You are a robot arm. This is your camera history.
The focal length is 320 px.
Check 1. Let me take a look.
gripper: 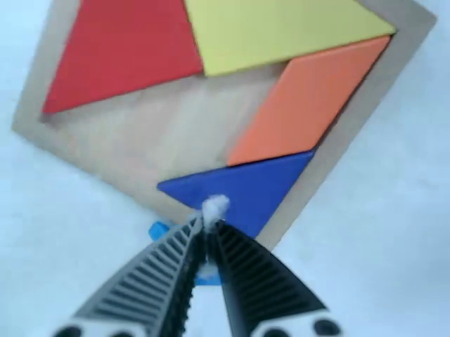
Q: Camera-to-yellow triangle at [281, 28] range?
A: 11.6 centimetres.
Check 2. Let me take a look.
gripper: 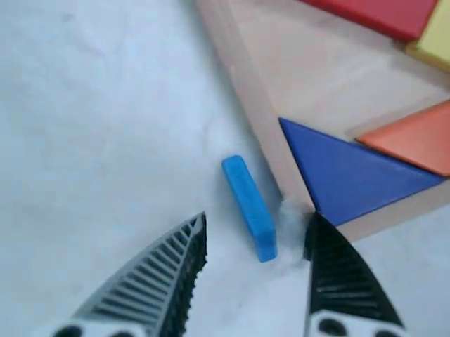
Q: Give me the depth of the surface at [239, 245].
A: 13.6 centimetres.
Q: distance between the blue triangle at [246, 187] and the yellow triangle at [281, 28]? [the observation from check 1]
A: 6.2 centimetres.
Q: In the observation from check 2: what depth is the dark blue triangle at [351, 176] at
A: 12.1 centimetres.
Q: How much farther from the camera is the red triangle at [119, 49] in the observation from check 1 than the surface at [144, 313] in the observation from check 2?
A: 4.1 centimetres.
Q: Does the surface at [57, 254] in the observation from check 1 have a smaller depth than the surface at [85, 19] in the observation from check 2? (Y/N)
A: N.
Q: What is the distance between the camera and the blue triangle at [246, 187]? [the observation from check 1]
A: 13.4 centimetres.
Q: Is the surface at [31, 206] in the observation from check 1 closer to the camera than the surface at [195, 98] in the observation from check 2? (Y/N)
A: N.
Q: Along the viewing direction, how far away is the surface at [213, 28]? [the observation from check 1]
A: 11.8 centimetres.
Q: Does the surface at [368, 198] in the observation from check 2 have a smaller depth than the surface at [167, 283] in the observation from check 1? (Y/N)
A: N.
